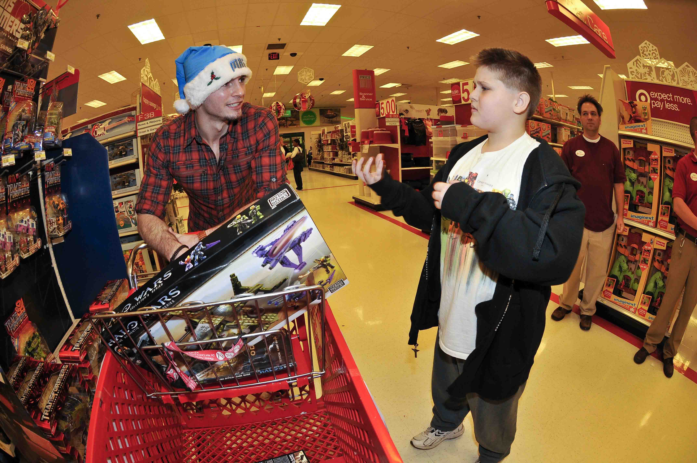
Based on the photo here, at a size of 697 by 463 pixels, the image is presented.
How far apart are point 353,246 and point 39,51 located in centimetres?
425

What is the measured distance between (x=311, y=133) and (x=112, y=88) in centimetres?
1248

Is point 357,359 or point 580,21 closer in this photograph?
point 357,359

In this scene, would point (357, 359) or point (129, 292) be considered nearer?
point (129, 292)

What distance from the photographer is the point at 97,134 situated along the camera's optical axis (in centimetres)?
264

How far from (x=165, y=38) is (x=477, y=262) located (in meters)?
9.69

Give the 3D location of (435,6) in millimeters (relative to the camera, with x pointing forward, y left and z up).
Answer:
(8219, -1862, 4817)

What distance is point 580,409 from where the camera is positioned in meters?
2.09

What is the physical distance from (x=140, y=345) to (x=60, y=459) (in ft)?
1.98

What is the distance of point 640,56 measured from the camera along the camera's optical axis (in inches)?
117

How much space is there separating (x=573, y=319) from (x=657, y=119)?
5.25ft

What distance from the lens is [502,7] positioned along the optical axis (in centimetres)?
831

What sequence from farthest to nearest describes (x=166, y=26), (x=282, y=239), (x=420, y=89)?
(x=420, y=89) > (x=166, y=26) > (x=282, y=239)

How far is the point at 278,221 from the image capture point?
770 mm

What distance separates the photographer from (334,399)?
1.05 m

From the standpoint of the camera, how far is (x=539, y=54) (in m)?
12.0

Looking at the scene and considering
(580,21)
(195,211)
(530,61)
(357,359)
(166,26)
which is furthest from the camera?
(166,26)

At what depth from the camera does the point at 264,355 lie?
3.23ft

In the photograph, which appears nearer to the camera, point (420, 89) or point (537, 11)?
point (537, 11)

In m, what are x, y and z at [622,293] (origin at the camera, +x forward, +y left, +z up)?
(3.10, -2.21, -0.50)

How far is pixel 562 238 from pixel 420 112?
846 cm

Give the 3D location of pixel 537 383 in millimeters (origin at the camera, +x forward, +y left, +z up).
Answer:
(2314, -1137, -916)

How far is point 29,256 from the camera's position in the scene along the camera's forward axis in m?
1.44
